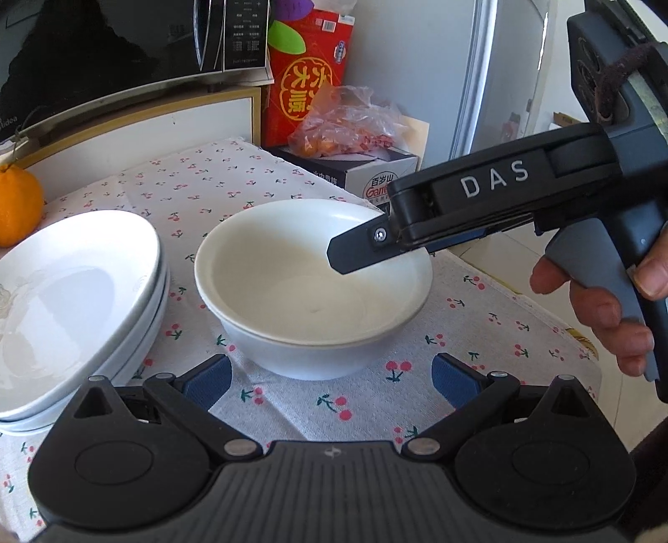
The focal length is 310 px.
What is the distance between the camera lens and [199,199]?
29.3 cm

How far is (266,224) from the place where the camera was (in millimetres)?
175

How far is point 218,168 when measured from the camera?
36.2 cm

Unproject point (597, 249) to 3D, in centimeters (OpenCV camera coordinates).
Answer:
(11.0, -1.4, 9.3)

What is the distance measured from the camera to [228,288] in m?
0.145

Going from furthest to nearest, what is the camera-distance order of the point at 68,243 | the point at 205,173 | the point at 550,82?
the point at 550,82 > the point at 205,173 > the point at 68,243

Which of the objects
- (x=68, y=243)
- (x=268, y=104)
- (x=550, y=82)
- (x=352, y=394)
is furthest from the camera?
(x=550, y=82)

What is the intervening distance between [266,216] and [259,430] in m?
0.115

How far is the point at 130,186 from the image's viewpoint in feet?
1.035

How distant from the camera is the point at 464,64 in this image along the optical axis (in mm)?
508

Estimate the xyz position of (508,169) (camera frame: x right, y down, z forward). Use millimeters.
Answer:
(51, -33, 76)

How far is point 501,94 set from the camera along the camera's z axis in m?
0.575

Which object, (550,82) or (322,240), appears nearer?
(322,240)

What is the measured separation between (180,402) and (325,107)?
65.3cm

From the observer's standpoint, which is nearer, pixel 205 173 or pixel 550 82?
pixel 205 173

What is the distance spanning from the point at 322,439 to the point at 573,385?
0.107 m

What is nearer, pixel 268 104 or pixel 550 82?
pixel 268 104

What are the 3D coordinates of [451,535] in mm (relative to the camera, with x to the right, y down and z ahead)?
(19, 40, 35)

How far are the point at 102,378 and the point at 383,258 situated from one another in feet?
0.383

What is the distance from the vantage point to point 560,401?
7.3cm

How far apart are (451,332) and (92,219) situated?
0.876 ft

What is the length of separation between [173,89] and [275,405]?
55.4cm

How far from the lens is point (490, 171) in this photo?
7.8cm
